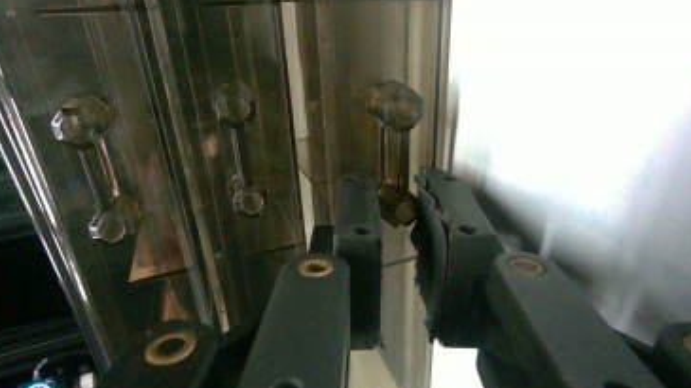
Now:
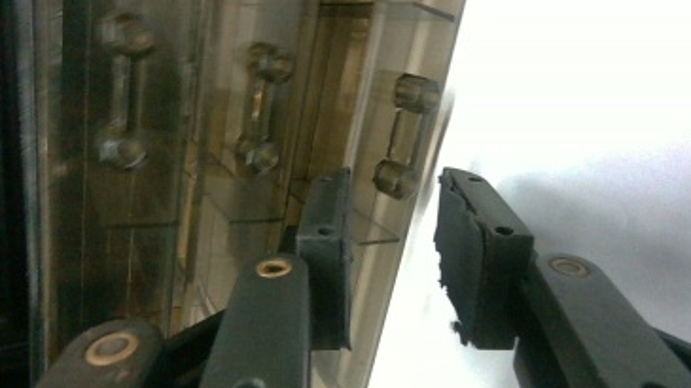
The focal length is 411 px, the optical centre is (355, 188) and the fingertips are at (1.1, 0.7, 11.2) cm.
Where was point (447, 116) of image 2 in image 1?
[456, 113]
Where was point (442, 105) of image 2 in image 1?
[448, 101]
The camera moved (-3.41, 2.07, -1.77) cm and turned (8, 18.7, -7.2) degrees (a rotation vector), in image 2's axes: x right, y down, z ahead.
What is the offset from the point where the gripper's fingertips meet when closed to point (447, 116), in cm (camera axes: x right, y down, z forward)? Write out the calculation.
In image 1: (456, 113)
Lens distortion: small
Corrected for the turn = (456, 113) rotated by (-8, -18.7, 7.2) degrees = (324, 177)
Disparity in x = 324 − 447 = -123 px
Pixels from centre = 324 − 355 = -31 px
Depth = (focal length × move right − pixels from centre × move ahead) ÷ disparity = (411 × (-3.41) − (-31) × (-1.77)) ÷ (-123) = (-1401.51 − 54.87) ÷ (-123) = -1456.38 ÷ (-123) = 11.8 cm
Right of the camera = (x − centre x) × depth ÷ focal length = (447 − 355) × 11.8 ÷ 411 = 2.6 cm
Down from the camera = (y − centre y) × depth ÷ focal length = (116 − 188) × 11.8 ÷ 411 = -2.1 cm
From the fingertips = (right, down, depth) − fingertips = (2.6, -2.1, 11.8) − (1.1, 0.7, 11.2) = (1.5, -2.8, 0.6) cm
Would the fingertips close on that exact spot? no
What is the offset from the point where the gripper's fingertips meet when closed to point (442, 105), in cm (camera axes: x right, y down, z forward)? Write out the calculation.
In image 1: (448, 101)
Lens distortion: small
Corrected for the turn = (448, 101) rotated by (-8, -18.7, 7.2) degrees = (318, 165)
Disparity in x = 318 − 442 = -124 px
Pixels from centre = 318 − 355 = -37 px
Depth = (focal length × move right − pixels from centre × move ahead) ÷ disparity = (411 × (-3.41) − (-37) × (-1.77)) ÷ (-124) = (-1401.51 − 65.49) ÷ (-124) = -1467 ÷ (-124) = 11.8 cm
Right of the camera = (x − centre x) × depth ÷ focal length = (442 − 355) × 11.8 ÷ 411 = 2.5 cm
Down from the camera = (y − centre y) × depth ÷ focal length = (105 − 188) × 11.8 ÷ 411 = -2.4 cm
From the fingertips = (right, down, depth) − fingertips = (2.5, -2.4, 11.8) − (1.1, 0.7, 11.2) = (1.4, -3.1, 0.6) cm
Would the fingertips close on that exact spot? no
